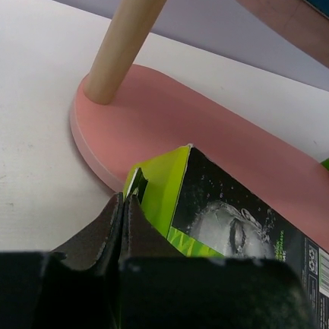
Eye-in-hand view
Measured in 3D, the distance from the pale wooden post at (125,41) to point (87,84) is 6.1 cm.
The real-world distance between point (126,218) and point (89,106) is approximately 18.2 cm.
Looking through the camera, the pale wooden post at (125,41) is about 22.5 cm away.
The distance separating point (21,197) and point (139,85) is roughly 17.1 cm.
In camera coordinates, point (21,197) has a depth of 21.8 cm.
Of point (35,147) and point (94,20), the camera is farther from point (94,20).
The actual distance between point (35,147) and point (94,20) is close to 23.8 cm.
